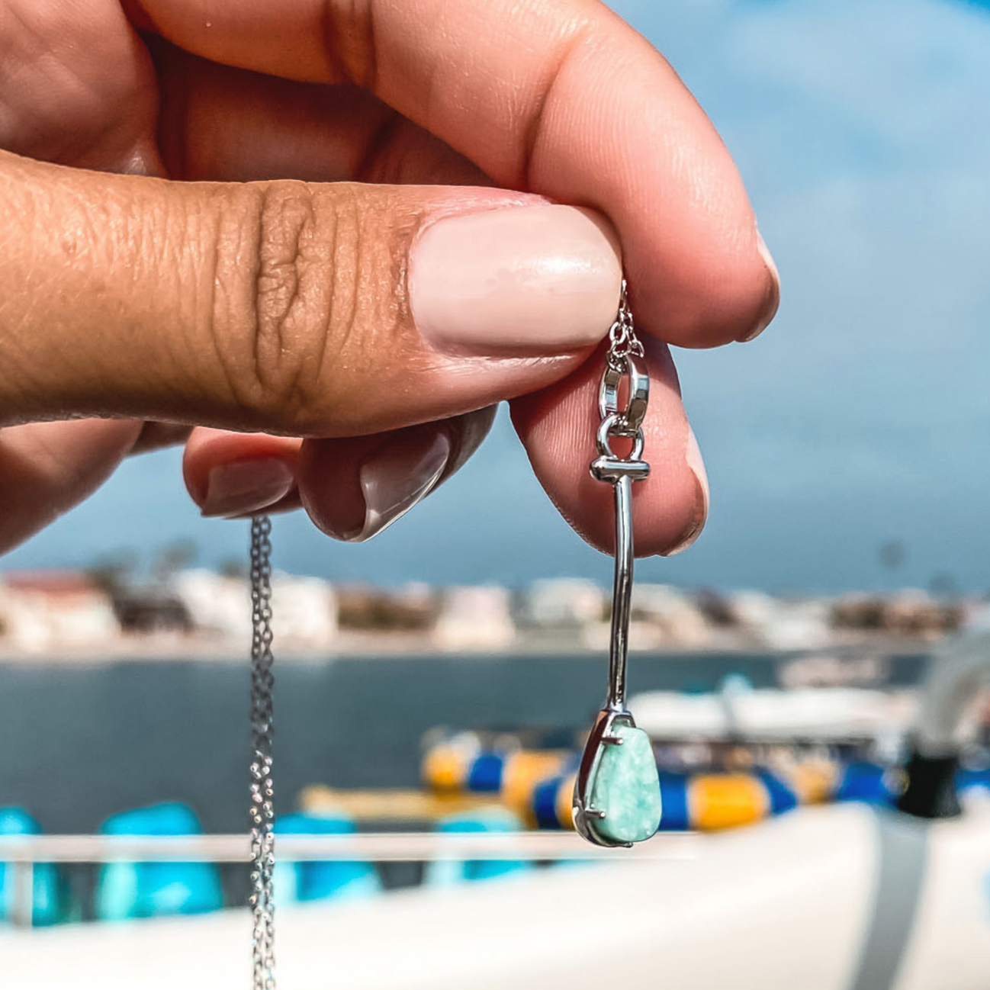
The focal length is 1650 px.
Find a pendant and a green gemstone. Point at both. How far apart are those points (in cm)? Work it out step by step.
Pendant: at (614, 730), depth ≈ 12.1 cm
Green gemstone: at (625, 788), depth ≈ 11.9 cm
Gap across the image ≈ 0.4 cm
Depth gap = 12.1 - 11.9 = 0.2 cm
Straight-line distance = √(gap across the image² + depth gap²) = √(0.4² + 0.2²) = 0.4 cm
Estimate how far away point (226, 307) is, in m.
0.115
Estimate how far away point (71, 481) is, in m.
0.166
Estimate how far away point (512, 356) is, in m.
0.119
